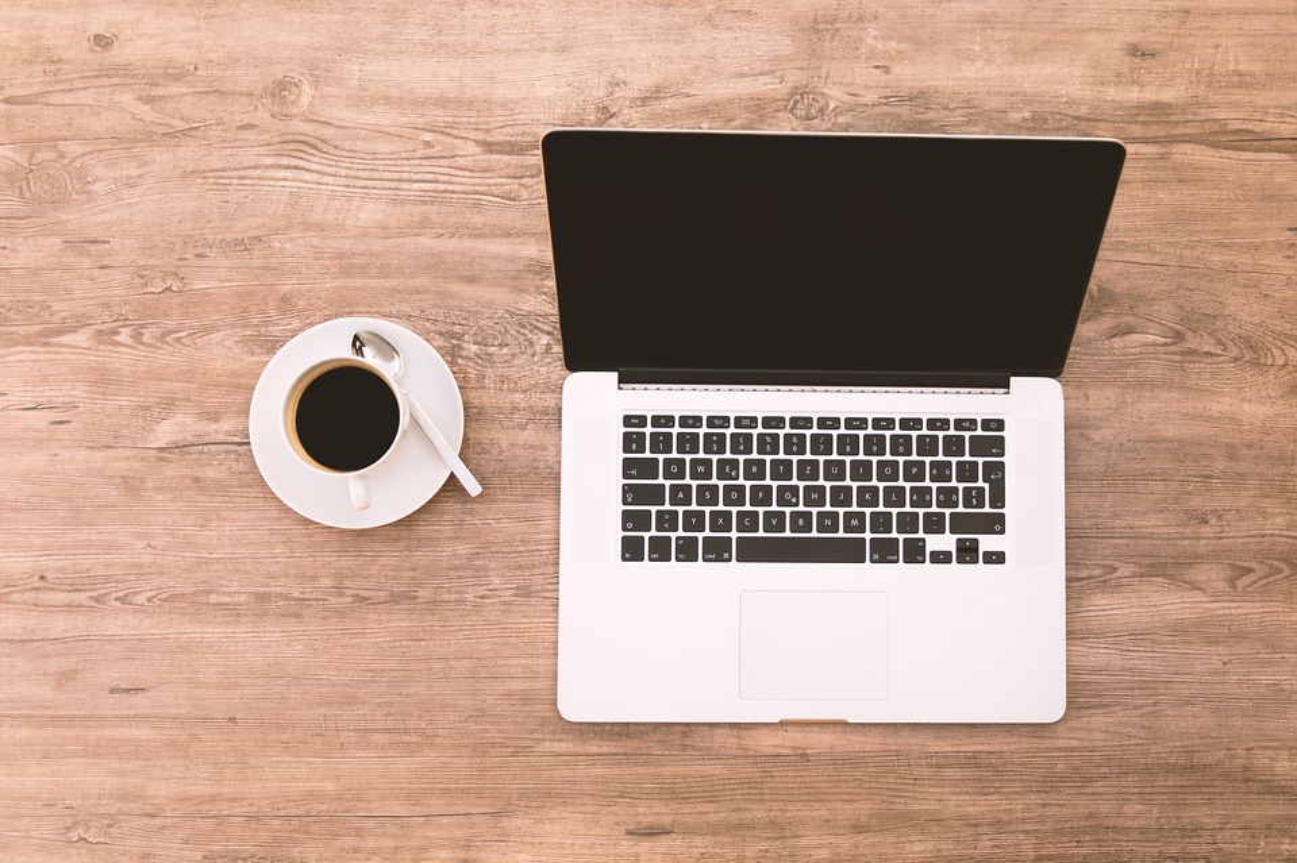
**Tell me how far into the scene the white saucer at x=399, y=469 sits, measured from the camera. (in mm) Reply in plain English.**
In this image, the depth of the white saucer at x=399, y=469 is roughly 917 mm.

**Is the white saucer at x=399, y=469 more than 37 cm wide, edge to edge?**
No

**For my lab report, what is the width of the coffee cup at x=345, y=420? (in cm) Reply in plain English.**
To grasp the coffee cup at x=345, y=420, the gripper must open about 8.5 cm.

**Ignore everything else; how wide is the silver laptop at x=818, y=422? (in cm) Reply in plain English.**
The physical width of the silver laptop at x=818, y=422 comes out to 34.5 cm.

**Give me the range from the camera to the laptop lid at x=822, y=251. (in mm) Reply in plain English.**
Measured from the camera, the laptop lid at x=822, y=251 is 902 mm away.

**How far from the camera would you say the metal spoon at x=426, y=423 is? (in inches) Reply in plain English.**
In camera coordinates, the metal spoon at x=426, y=423 has a depth of 35.1 in.

